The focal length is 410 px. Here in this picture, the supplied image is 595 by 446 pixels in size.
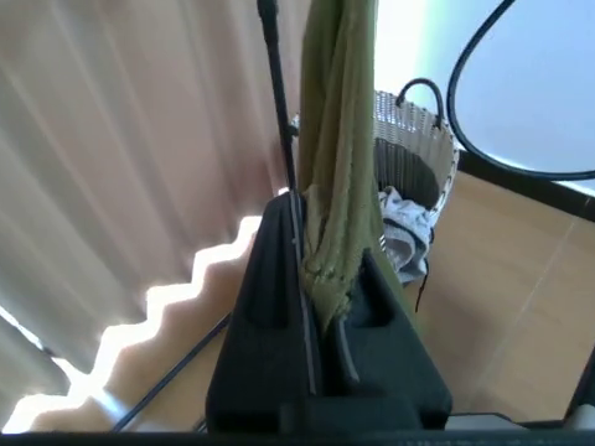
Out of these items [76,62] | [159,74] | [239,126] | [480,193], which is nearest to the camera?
[76,62]

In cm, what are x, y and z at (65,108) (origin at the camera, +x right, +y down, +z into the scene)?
(-42.9, -21.2, 71.2)

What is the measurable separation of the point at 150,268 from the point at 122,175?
299 millimetres

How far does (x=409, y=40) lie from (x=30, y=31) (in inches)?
43.53

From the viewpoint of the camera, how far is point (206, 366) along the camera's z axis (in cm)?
102.3

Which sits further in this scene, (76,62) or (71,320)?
(71,320)

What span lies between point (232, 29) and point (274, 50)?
306mm

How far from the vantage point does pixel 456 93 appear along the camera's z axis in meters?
1.413

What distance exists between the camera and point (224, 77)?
967 millimetres

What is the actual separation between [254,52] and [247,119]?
17.2 cm

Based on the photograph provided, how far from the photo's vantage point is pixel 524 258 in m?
1.214

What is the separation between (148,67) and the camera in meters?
0.808

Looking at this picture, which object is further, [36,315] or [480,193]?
[480,193]

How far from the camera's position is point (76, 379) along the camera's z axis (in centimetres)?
98.3

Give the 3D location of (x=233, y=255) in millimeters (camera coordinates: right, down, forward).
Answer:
(-202, 102, 1258)

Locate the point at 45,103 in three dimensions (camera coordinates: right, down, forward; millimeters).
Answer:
(-450, -214, 685)

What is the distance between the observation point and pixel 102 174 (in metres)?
0.823

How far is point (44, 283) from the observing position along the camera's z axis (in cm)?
83.1

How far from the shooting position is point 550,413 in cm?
93.7

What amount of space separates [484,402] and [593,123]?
33.23 inches

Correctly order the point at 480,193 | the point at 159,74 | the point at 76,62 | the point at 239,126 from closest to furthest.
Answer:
the point at 76,62 < the point at 159,74 < the point at 239,126 < the point at 480,193

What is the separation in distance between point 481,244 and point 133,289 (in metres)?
1.021

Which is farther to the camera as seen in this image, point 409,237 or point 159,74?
point 159,74
